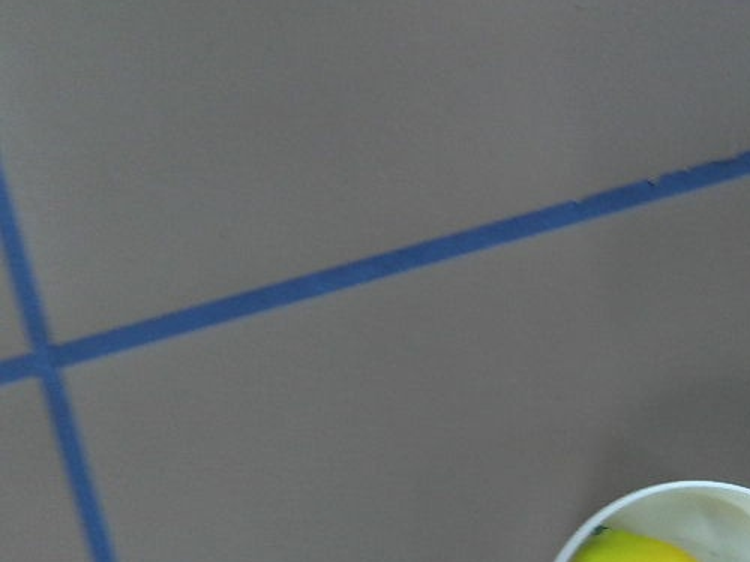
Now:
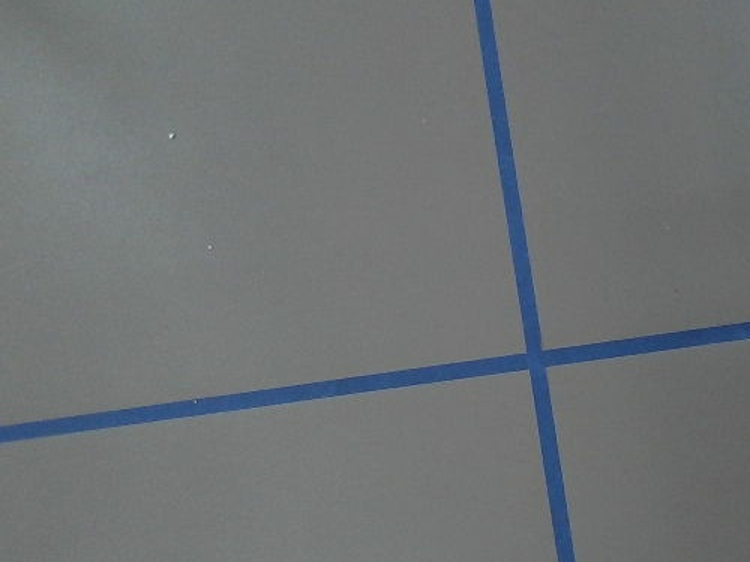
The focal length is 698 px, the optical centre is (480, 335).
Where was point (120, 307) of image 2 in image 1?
out of view
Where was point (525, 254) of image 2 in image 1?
[17, 215]
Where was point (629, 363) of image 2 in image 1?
[172, 348]
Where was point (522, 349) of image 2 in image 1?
[26, 349]
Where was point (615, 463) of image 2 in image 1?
[168, 490]
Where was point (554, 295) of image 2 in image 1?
[61, 268]
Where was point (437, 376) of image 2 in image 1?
out of view
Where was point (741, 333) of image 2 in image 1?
[321, 286]
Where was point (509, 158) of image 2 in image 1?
out of view
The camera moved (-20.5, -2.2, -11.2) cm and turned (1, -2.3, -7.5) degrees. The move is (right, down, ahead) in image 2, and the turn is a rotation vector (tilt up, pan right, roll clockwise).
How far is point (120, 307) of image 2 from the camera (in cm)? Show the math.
Match in image 1: out of view, so can't triangulate
Depth: about 42.9 cm
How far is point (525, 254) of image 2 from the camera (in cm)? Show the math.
Match in image 1: (17, 215)
Lens distortion: small
Corrected for the turn = (17, 215) rotated by (-1, 2.3, 7.5) degrees = (76, 174)
Disparity in x = 76 - 525 = -449 px
Pixels from centre = 76 - 480 = -404 px
Depth = (focal length * move right - pixels from centre * move ahead) / disparity = (698 * (-20.5) - (-404) * (-11.2)) / (-449) = (-14309 - 4524.8) / (-449) = -18833.8 / (-449) = 41.9 cm
